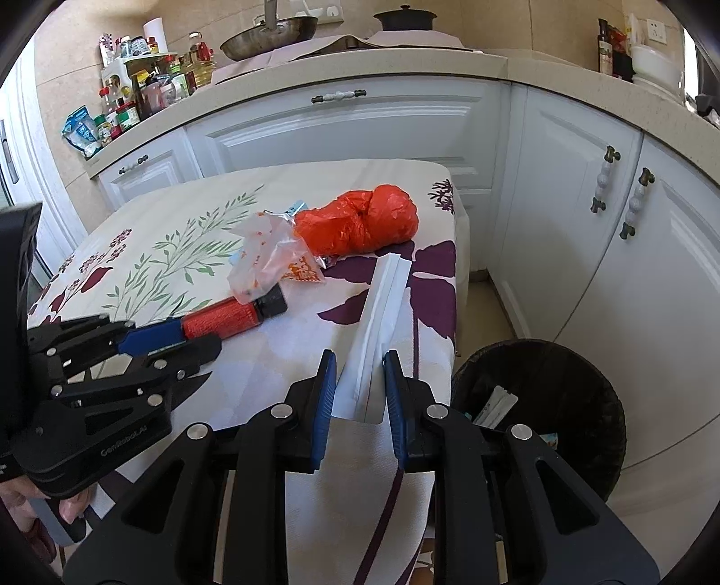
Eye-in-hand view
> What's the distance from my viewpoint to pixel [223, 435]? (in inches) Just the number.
2.7
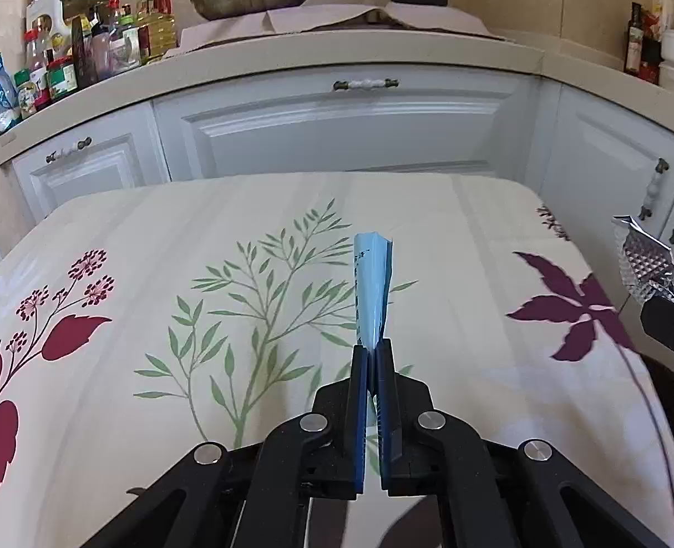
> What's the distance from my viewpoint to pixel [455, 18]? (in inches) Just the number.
23.5
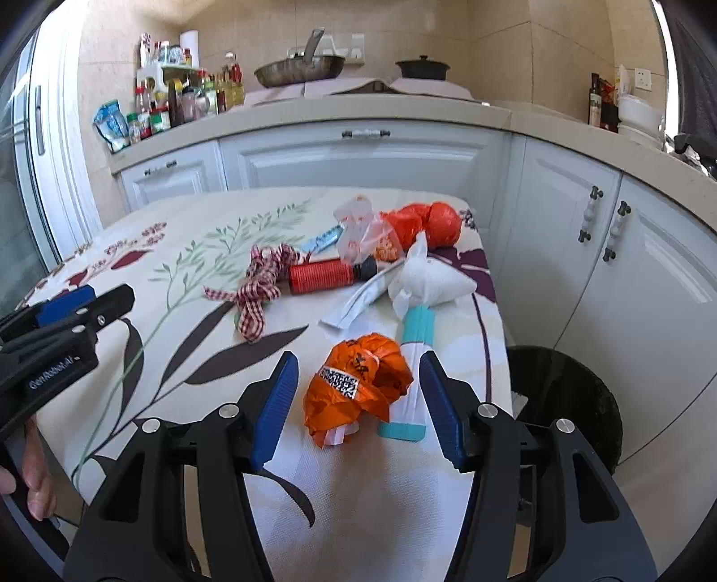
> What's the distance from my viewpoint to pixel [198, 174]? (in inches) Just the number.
24.6
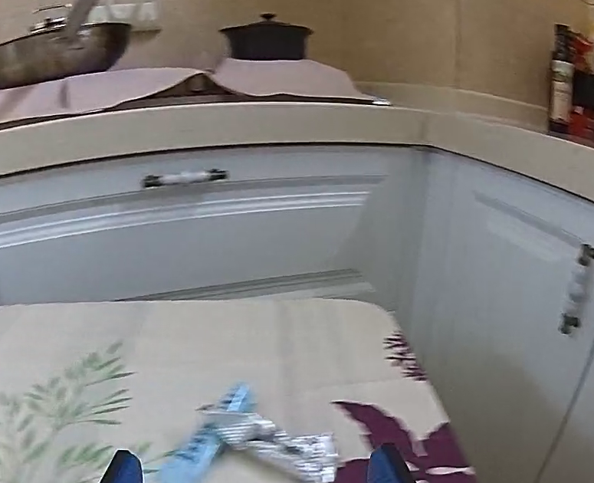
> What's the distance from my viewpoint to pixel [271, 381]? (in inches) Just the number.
12.8
